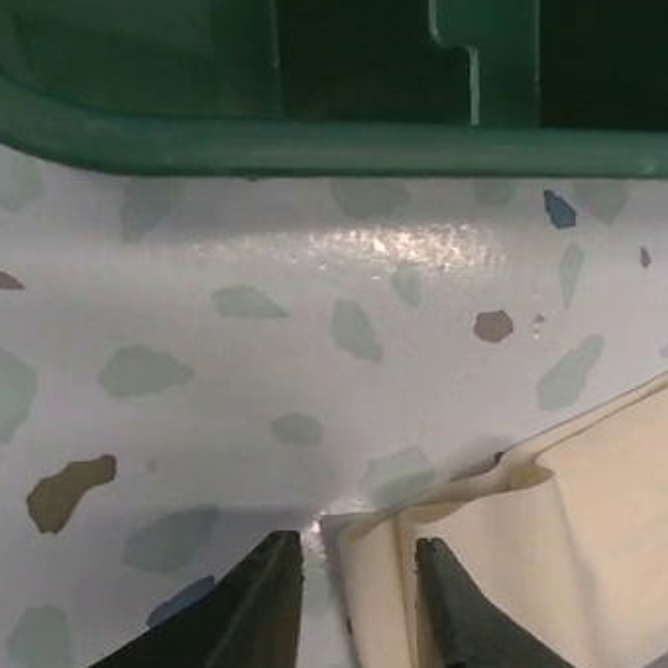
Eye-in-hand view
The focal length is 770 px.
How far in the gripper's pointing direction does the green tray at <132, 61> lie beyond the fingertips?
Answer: 6.2 cm or so.
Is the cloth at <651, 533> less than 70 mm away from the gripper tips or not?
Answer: no
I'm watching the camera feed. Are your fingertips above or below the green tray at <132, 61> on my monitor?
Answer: In the picture, the fingertips are below the green tray at <132, 61>.
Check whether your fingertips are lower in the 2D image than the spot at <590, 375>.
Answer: Yes.
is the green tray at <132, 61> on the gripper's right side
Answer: no
